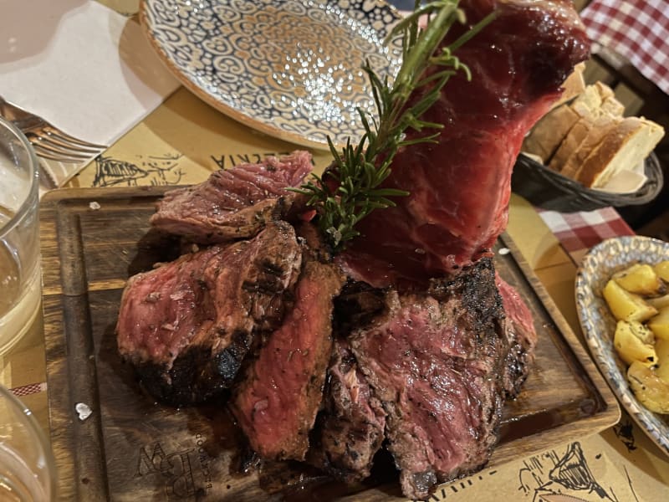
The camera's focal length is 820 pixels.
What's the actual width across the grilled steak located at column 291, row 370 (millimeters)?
42

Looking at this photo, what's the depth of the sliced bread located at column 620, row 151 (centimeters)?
71.2

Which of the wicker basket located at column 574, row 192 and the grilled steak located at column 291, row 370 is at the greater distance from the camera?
wicker basket

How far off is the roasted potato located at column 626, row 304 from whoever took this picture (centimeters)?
63.1

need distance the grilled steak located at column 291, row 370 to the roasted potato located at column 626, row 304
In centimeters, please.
29.6

